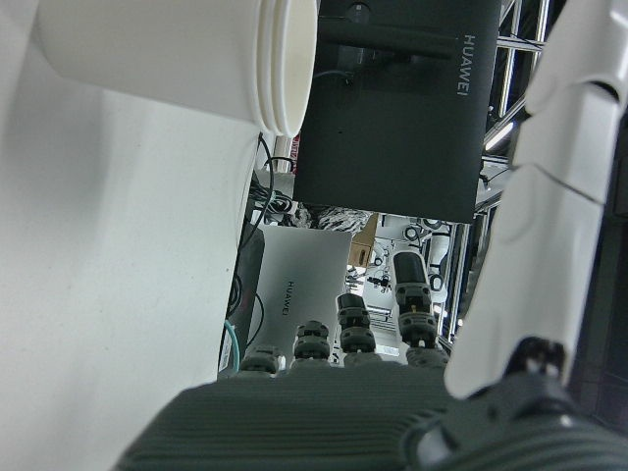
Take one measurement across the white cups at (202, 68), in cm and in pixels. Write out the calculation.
Physical span ≈ 12.8 cm
Edge pixels: (55, 68), (312, 68)
Span in the image = 312 - 55 = 257 px
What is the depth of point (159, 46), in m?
0.194
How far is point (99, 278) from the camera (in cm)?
29.0
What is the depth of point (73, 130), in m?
0.241
